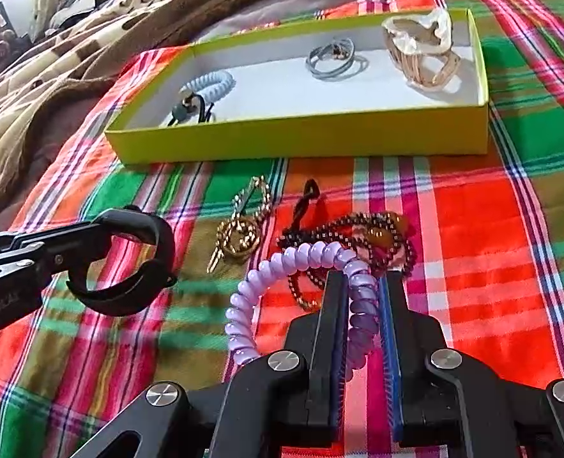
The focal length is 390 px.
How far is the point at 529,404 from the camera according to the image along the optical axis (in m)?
0.06

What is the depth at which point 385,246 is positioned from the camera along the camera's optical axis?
179 millimetres

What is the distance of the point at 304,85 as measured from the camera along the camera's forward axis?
29.6cm

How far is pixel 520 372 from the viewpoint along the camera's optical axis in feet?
0.39

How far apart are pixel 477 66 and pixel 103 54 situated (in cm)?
59.4

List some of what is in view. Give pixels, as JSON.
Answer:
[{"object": "lilac plastic spiral hair tie", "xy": [292, 267]}]

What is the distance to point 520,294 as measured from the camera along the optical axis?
0.14 meters

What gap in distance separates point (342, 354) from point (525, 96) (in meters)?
0.23

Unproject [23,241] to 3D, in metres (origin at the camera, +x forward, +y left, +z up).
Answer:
(0.163, 0.128, -0.010)

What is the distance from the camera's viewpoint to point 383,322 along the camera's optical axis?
0.09m

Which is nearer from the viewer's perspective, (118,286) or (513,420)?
(513,420)

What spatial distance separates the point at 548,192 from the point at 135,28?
2.126ft

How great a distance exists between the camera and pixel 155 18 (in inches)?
22.76

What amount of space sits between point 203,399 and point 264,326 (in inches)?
3.96

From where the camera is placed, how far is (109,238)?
20.0 cm

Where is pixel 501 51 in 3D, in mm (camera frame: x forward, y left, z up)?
(257, -174, 143)

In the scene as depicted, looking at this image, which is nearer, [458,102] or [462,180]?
[462,180]

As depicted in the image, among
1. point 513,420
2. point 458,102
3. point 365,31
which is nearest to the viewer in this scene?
point 513,420
